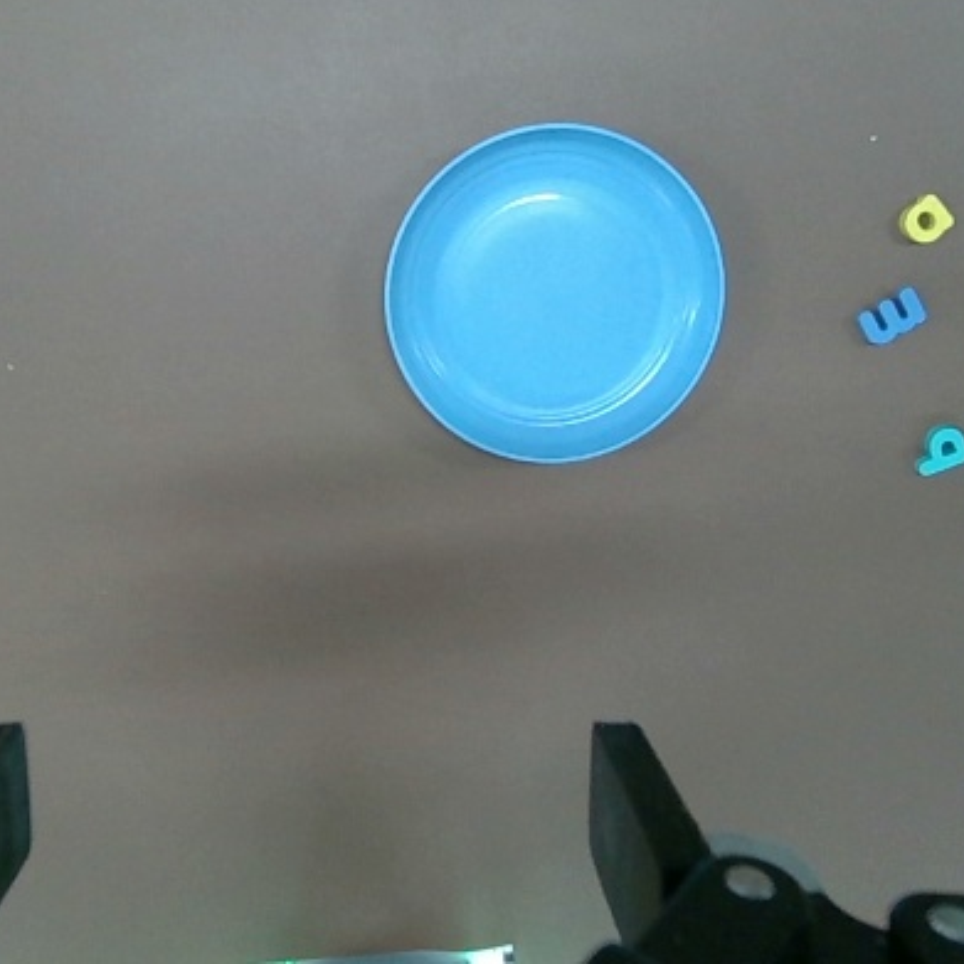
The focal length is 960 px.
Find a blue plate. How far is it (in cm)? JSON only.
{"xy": [558, 292], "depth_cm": 57.1}
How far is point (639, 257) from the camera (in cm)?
56.5
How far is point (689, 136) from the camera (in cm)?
56.2
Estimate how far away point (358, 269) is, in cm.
57.8
